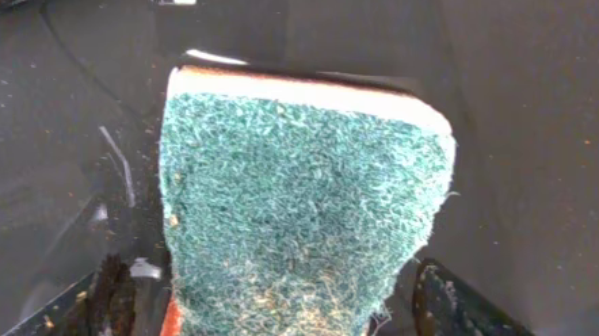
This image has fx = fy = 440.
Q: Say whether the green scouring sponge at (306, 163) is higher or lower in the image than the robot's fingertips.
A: higher
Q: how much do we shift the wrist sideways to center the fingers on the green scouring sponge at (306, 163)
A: right 0.7 centimeters
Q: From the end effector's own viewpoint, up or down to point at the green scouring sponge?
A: up
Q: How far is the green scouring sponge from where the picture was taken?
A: roughly 8.2 centimeters
